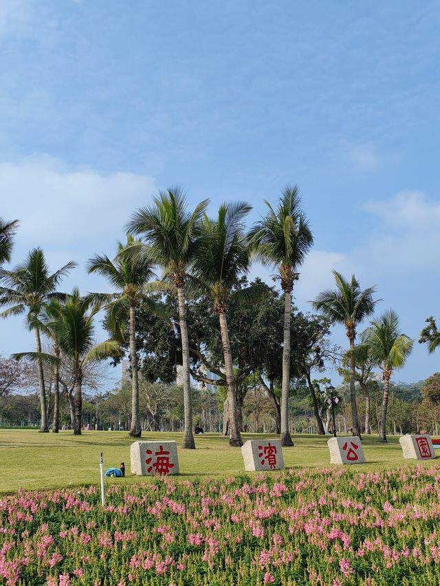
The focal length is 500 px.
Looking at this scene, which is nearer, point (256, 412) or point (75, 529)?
point (75, 529)

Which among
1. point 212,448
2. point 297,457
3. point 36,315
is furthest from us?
point 36,315

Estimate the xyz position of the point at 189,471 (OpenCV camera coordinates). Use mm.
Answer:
(-903, 5275, 14695)

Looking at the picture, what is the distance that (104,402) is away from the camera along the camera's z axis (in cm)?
7956

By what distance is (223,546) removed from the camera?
282 inches

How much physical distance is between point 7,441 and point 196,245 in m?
13.5

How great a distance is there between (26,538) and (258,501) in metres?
4.41

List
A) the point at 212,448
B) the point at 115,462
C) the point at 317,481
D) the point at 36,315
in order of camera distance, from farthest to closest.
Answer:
the point at 36,315 > the point at 212,448 > the point at 115,462 > the point at 317,481

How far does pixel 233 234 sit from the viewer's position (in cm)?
2498

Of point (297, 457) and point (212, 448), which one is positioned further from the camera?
point (212, 448)

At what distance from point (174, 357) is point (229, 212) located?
58.7 feet

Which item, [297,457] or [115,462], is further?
[297,457]

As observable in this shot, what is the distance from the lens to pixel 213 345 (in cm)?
3634

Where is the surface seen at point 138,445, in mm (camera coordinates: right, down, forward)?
(-2220, 4159, 13570)

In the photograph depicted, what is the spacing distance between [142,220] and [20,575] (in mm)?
18433

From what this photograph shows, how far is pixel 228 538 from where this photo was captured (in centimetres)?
748

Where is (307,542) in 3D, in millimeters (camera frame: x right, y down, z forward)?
(1315, 3743, 7469)

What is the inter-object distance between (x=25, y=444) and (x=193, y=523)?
17.0m

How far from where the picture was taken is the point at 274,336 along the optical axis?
1452 inches

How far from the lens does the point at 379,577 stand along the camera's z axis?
588 cm

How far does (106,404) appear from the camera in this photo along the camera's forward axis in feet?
260

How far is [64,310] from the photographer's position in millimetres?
32188

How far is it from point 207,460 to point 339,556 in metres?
11.7
